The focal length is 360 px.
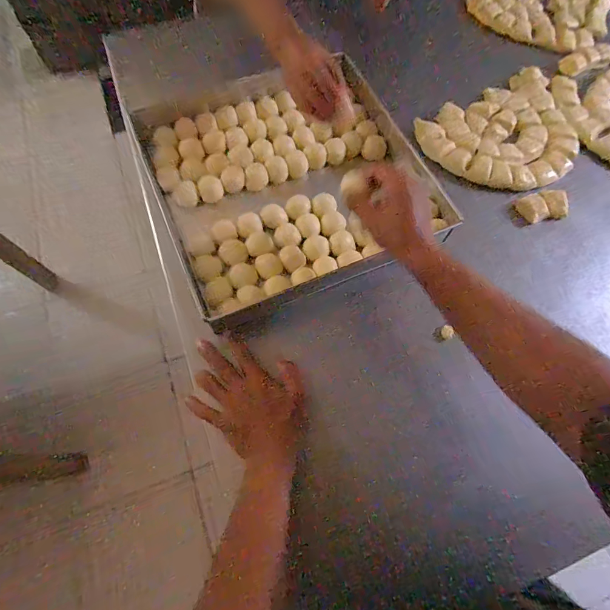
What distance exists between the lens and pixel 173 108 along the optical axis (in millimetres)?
645

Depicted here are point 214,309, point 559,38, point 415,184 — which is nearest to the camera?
point 214,309

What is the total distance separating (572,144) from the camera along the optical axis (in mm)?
651

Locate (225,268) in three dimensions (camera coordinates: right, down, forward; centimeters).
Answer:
(-12.0, -5.5, 54.8)

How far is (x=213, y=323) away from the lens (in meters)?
0.510

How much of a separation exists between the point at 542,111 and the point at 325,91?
0.409 meters

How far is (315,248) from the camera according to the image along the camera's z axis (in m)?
0.565

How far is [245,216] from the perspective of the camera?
0.579m

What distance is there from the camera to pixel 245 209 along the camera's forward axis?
1.932 feet

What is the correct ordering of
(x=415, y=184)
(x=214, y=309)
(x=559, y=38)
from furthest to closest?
(x=559, y=38) → (x=415, y=184) → (x=214, y=309)

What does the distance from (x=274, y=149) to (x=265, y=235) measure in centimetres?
17.6

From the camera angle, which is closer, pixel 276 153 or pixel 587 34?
pixel 276 153

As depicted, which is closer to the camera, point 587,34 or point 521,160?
point 521,160

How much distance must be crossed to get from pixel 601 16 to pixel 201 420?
3.663 feet

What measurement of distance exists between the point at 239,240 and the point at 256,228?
34 mm

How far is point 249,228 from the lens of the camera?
22.52 inches

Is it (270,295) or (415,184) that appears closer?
(270,295)

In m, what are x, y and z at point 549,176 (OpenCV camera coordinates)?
(0.422, -0.223, 0.630)

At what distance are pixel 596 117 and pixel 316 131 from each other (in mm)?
518

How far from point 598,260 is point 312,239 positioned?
1.505 feet

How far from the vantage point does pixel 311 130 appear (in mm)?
648

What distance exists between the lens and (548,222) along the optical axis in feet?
1.993

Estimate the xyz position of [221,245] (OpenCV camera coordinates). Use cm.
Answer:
(-12.9, -9.2, 55.9)
